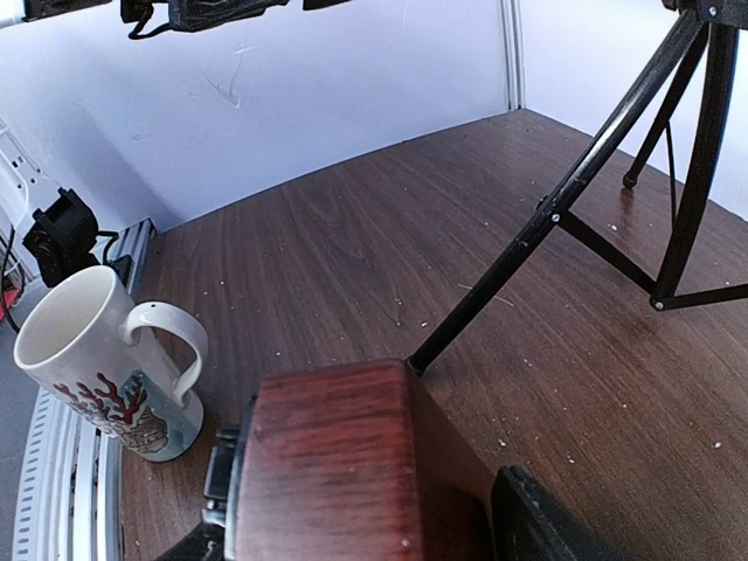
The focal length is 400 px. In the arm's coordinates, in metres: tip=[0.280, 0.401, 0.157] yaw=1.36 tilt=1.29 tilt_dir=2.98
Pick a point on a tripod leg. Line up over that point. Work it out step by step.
Tripod leg: at (684, 32)
Where the gripper would land: (385, 490)
Gap right in the picture ~ 0.171 m
Gap up in the picture ~ 0.144 m
Picture right, in the arm's axes = (cos(yaw), sin(yaw)) = (cos(1.36), sin(1.36)) = (0.209, 0.978)
Picture up, in the arm's axes = (-sin(yaw), cos(yaw)) = (-0.978, 0.209)
Move = gap right * picture right + gap up * picture up = 0.171 * (0.209, 0.978) + 0.144 * (-0.978, 0.209) = (-0.105, 0.197) m
Goal = tip + move = (0.280, 0.401) + (-0.105, 0.197) = (0.175, 0.598) m
Distance to move = sqrt((-0.105)**2 + 0.197**2) = 0.223 m
Lined up already (within 0.02 m)? 0.223 >= 0.02, so no
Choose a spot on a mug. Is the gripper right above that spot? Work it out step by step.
Mug: at (87, 344)
Where the gripper would land: (385, 490)
Gap right in the picture ~ -0.169 m
Gap up in the picture ~ 0.079 m
Picture right, in the arm's axes = (cos(yaw), sin(yaw)) = (cos(1.36), sin(1.36)) = (0.209, 0.978)
Picture up, in the arm's axes = (-sin(yaw), cos(yaw)) = (-0.978, 0.209)
Move = gap right * picture right + gap up * picture up = -0.169 * (0.209, 0.978) + 0.079 * (-0.978, 0.209) = (-0.113, -0.149) m
Goal = tip + move = (0.280, 0.401) + (-0.113, -0.149) = (0.167, 0.252) m
Distance to move = sqrt((-0.113)**2 + (-0.149)**2) = 0.187 m
Lined up (within 0.02 m)? 0.187 >= 0.02, so no
